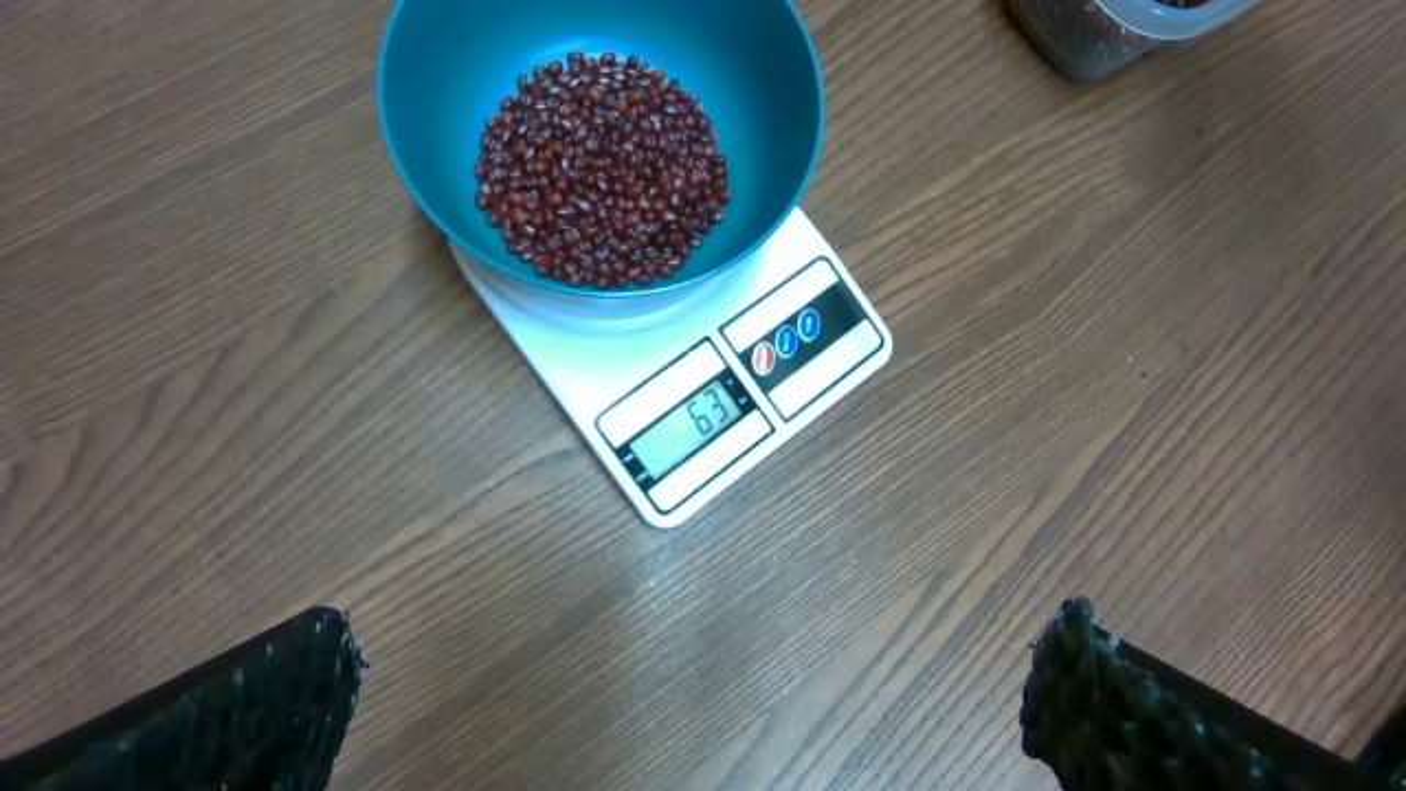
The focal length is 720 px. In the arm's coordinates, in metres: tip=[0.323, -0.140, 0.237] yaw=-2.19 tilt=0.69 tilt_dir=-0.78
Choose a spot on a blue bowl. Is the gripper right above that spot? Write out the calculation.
Blue bowl: at (730, 45)
Going straight down, the gripper lands at: (633, 585)
Error right in the picture ≈ 0.031 m
Error up in the picture ≈ 0.234 m
Picture right, in the arm's axes = (cos(yaw), sin(yaw)) = (cos(-2.19), sin(-2.19)) = (-0.580, -0.814)
Picture up, in the arm's axes = (-sin(yaw), cos(yaw)) = (0.814, -0.580)
Move = error right × picture right + error up × picture up = 0.031 × (-0.580, -0.814) + 0.234 × (0.814, -0.580) = (0.172, -0.161) m
Goal = tip + move = (0.323, -0.140) + (0.172, -0.161) = (0.495, -0.301) m
Length of the move = √(0.172² + (-0.161)²) = 0.236 m
Lined up (within 0.02 m)? 0.236 ≥ 0.02, so no
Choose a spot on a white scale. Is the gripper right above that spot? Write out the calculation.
White scale: at (690, 374)
Going straight down, the gripper lands at: (633, 585)
Error right in the picture ≈ 0.021 m
Error up in the picture ≈ 0.096 m
Picture right, in the arm's axes = (cos(yaw), sin(yaw)) = (cos(-2.19), sin(-2.19)) = (-0.580, -0.814)
Picture up, in the arm's axes = (-sin(yaw), cos(yaw)) = (0.814, -0.580)
Move = error right × picture right + error up × picture up = 0.021 × (-0.580, -0.814) + 0.096 × (0.814, -0.580) = (0.066, -0.073) m
Goal = tip + move = (0.323, -0.140) + (0.066, -0.073) = (0.389, -0.213) m
Length of the move = √(0.066² + (-0.073)²) = 0.098 m
Lined up (within 0.02 m)? 0.098 ≥ 0.02, so no
